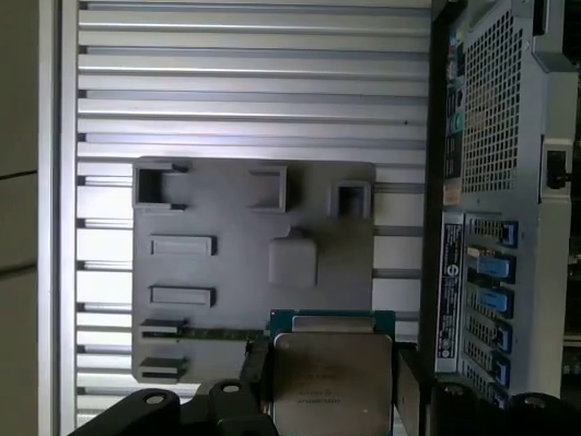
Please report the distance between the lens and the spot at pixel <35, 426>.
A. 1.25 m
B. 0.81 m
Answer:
A
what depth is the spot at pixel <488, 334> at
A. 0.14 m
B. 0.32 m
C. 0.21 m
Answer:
B
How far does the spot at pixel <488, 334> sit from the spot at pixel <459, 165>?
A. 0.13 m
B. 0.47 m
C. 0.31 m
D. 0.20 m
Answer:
A
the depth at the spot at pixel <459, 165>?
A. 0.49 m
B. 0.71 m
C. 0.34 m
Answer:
C
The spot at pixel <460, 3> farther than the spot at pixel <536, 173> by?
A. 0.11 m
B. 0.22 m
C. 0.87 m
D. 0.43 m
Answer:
A
